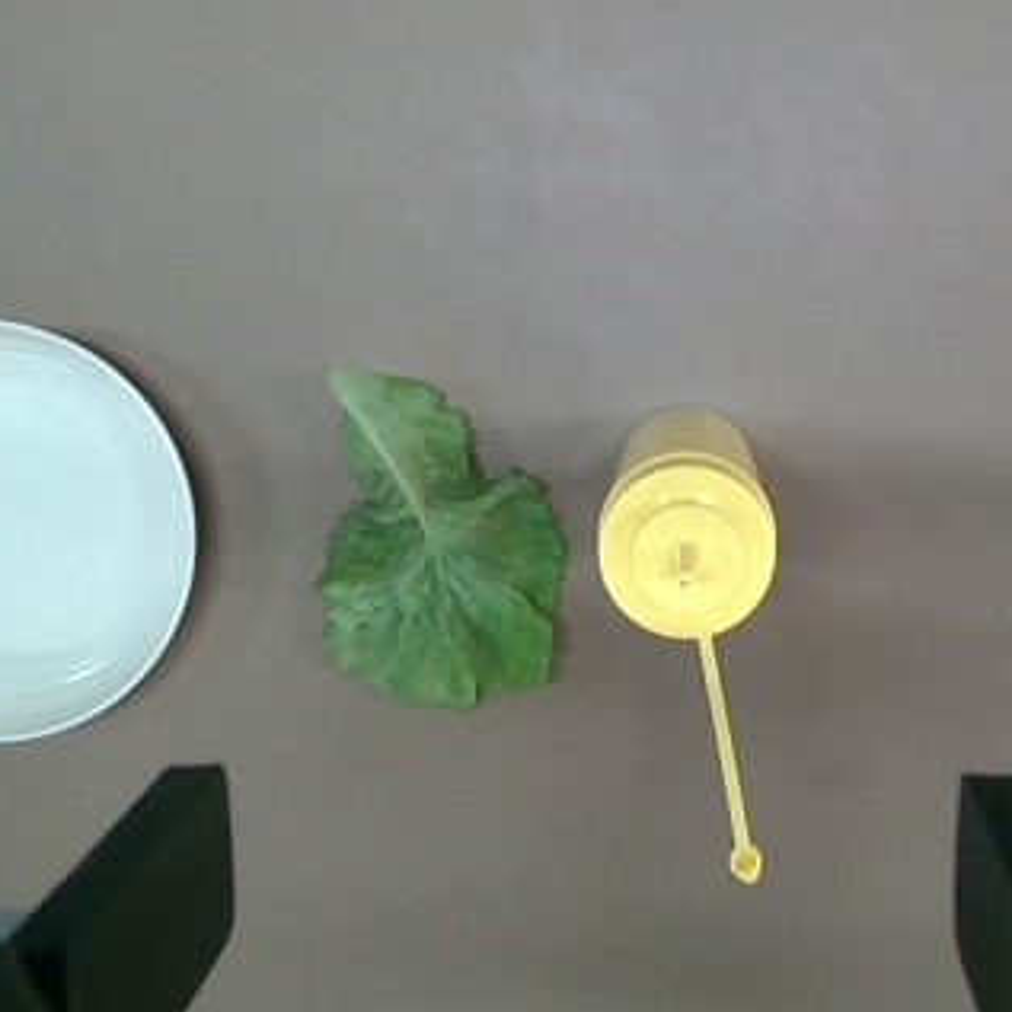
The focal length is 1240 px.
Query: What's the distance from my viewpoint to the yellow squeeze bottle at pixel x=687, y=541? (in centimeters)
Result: It's 41.1 cm away.
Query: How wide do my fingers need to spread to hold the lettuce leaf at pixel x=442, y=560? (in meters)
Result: Around 0.112 m, I'd say.
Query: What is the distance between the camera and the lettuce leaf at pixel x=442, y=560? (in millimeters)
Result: Around 571 mm.
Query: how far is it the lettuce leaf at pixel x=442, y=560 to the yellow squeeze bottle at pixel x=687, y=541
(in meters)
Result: Best guess: 0.199 m.
